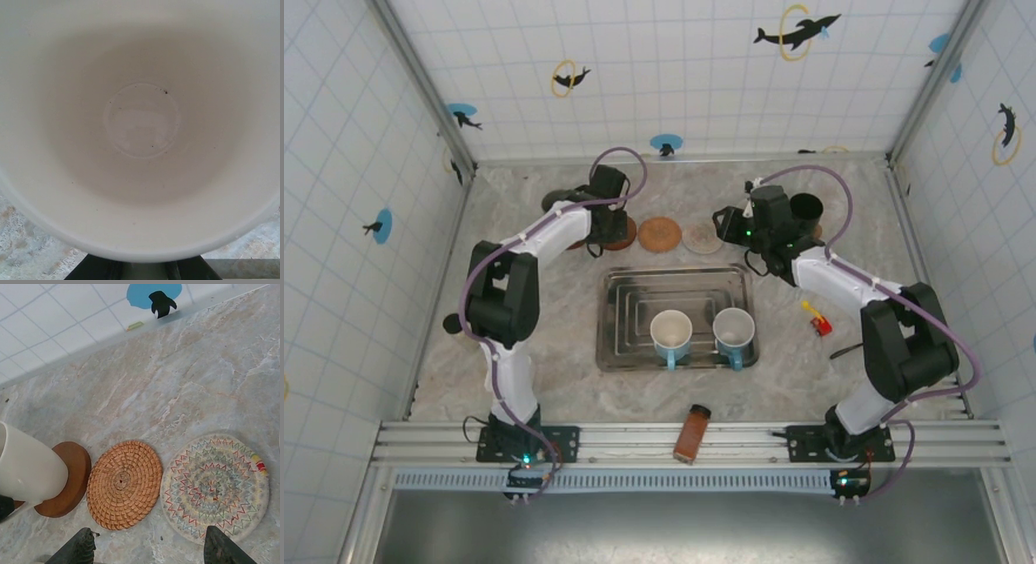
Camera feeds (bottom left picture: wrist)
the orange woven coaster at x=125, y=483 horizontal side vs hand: left
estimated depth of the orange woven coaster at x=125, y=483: 306 millimeters
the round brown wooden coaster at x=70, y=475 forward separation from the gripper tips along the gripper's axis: 229 millimeters
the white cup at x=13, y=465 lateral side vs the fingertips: left
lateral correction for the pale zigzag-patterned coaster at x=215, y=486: right
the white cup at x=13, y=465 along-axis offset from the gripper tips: 168 millimeters
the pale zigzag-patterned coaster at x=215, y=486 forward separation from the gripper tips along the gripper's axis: 134 millimeters
